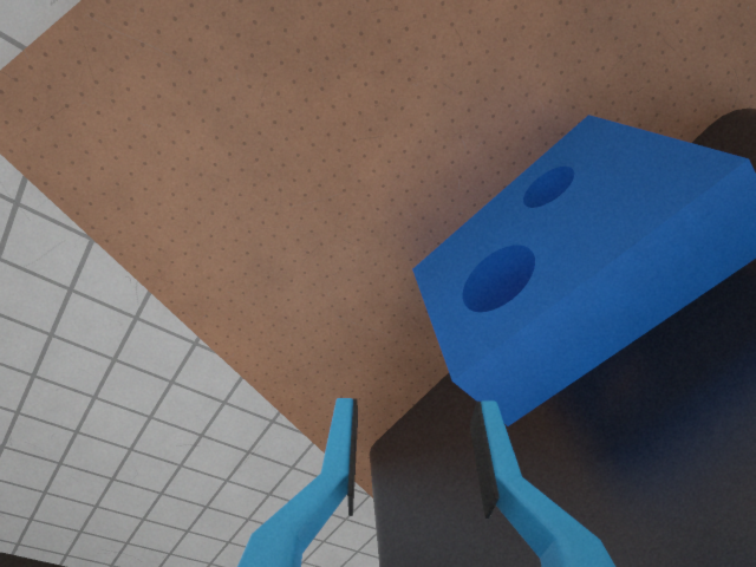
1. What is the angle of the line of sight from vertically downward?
Around 30°.
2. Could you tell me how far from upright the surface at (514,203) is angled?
Around 0°.
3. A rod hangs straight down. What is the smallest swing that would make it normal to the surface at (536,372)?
Around 0°.
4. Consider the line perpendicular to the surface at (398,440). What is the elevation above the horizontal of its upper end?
Around 0°.
